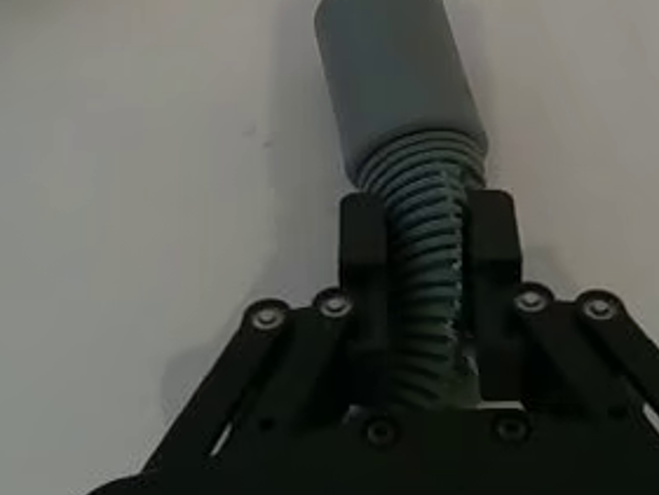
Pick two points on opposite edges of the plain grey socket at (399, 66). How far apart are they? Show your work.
Real size ≈ 2.5 cm
Opposite edges: (328, 89), (456, 49)
Apparent size = √((456 − 328)² + (89 − 49)²) = 134 px
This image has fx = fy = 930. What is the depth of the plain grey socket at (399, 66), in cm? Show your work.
Distance from the camera = focal length × real size ÷ apparent size = 930 × 2.5 ÷ 134 = 17.4 cm
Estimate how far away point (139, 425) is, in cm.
15.3
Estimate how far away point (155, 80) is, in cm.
18.3
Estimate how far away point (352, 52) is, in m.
0.18
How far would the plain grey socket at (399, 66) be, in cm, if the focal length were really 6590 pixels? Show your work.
Distance from the camera = focal length × real size ÷ apparent size = 6590 × 2.5 ÷ 134 = 122.9 cm
